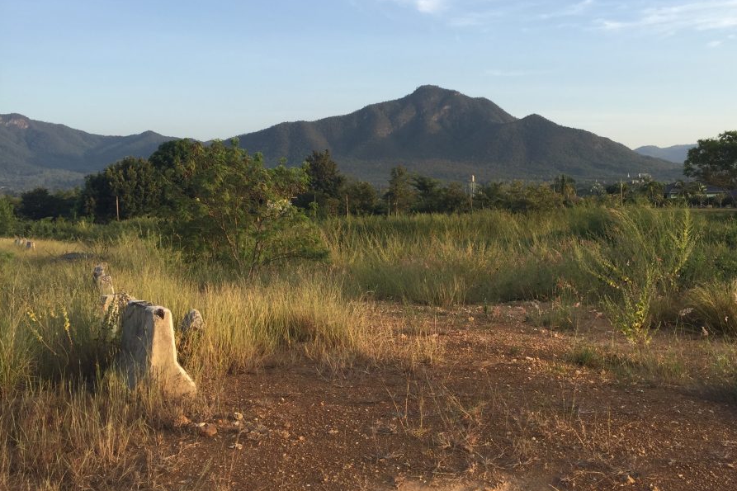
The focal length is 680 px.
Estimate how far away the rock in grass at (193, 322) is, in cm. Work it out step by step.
Edges: (192, 308), (192, 332)
Real size: about 17.8 cm
Size in pixels = 332 - 308 = 24 px
Depth = focal length * real size / size in pixels = 680 * 17.8 / 24 = 504.3 cm
